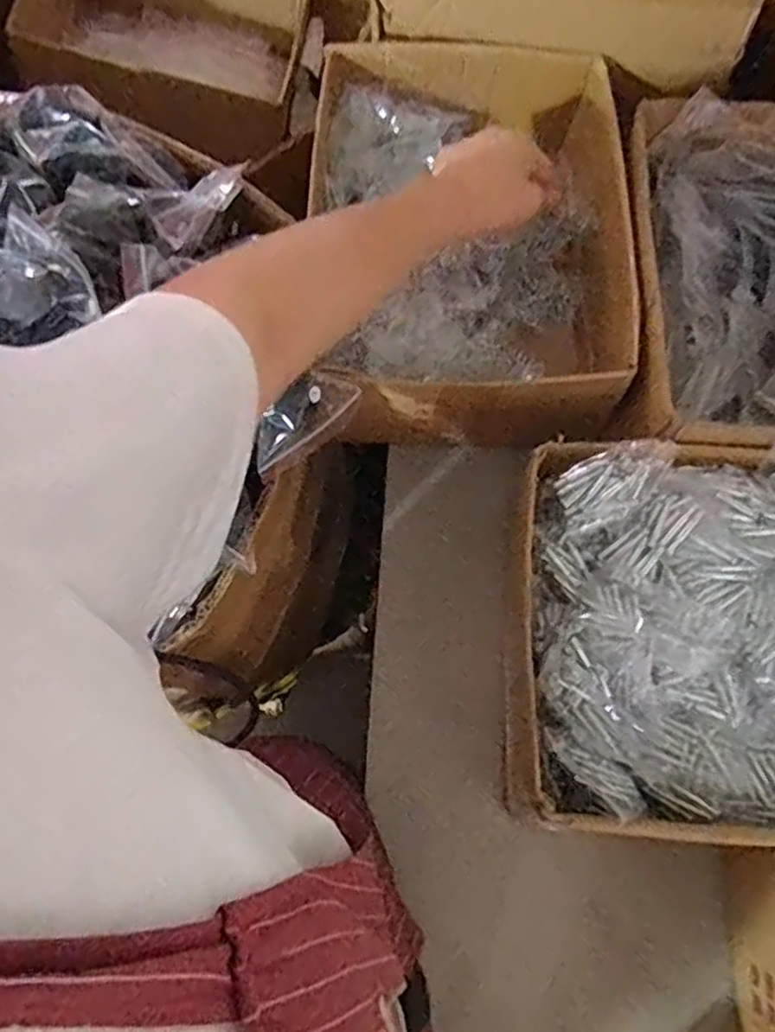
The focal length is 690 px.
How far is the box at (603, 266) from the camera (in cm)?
59.2
